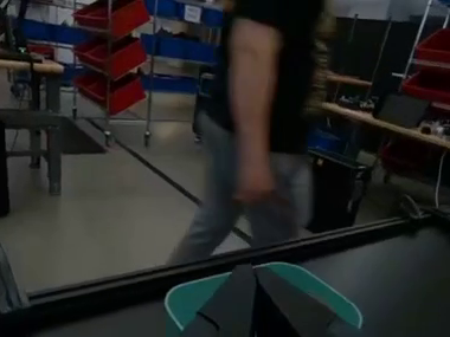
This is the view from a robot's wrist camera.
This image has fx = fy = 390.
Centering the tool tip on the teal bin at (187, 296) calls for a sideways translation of 3.5 cm left.
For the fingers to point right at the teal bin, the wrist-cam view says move down.
